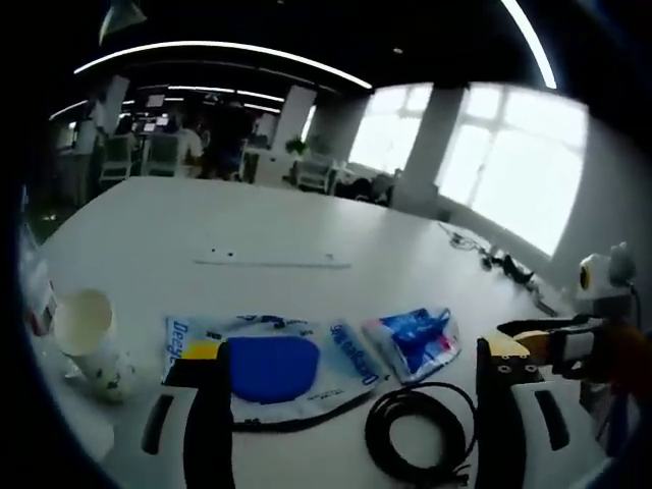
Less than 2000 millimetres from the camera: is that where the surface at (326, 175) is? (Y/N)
N
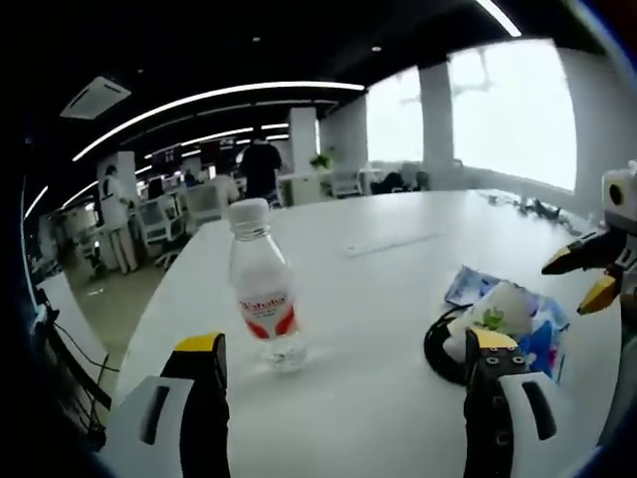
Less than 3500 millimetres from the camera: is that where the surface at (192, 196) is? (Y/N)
Y
